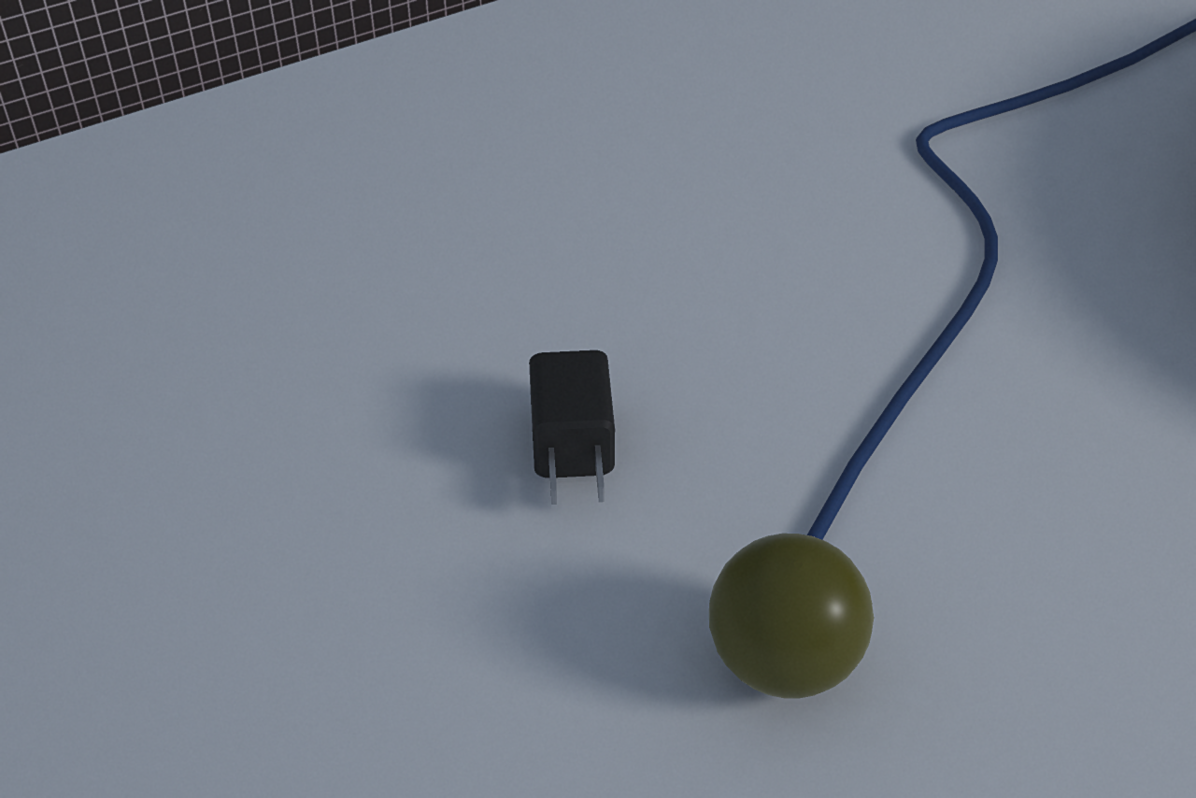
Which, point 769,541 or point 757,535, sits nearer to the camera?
point 769,541

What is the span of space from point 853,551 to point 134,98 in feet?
2.272

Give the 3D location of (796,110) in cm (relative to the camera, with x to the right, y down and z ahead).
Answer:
(7.1, -10.4, 55.6)

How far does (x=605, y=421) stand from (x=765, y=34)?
234mm

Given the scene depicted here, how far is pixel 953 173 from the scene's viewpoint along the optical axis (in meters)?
0.524

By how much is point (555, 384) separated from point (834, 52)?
0.223 meters

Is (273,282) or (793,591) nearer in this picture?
(793,591)

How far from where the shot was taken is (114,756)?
37.2cm

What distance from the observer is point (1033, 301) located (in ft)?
1.591

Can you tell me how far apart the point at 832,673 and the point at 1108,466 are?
12.4 centimetres

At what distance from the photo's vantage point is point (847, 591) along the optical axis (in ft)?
1.187

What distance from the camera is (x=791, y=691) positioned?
365 mm

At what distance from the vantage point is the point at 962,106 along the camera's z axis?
55.7 cm

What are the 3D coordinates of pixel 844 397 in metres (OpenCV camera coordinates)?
(0.073, 0.000, 0.456)

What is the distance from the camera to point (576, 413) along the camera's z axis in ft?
1.378

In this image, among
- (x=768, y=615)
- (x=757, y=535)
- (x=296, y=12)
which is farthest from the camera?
(x=296, y=12)

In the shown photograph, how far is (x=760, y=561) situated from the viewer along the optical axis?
0.365 metres
